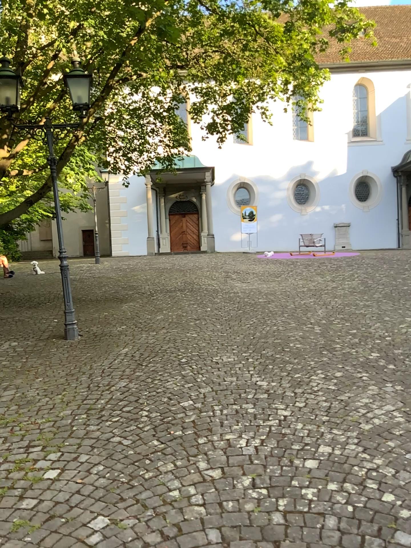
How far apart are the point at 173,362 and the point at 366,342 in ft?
6.45

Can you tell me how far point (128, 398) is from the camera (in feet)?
11.8

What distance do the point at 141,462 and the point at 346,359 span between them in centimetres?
230

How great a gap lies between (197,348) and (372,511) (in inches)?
118

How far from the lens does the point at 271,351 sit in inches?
182

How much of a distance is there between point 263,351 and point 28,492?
277 cm

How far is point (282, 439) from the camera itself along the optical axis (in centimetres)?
272

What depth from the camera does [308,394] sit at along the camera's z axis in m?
3.40

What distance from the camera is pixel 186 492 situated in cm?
224

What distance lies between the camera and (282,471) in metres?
2.37

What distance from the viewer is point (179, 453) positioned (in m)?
2.63

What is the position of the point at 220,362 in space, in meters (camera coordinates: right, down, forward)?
(0.15, 0.90, 4.36)

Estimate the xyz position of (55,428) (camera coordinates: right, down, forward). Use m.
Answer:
(-1.03, 1.11, 3.16)

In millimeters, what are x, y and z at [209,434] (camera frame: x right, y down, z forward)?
(32, 1037, 2834)

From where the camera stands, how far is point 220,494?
7.24ft

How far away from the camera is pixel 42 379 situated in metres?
4.34
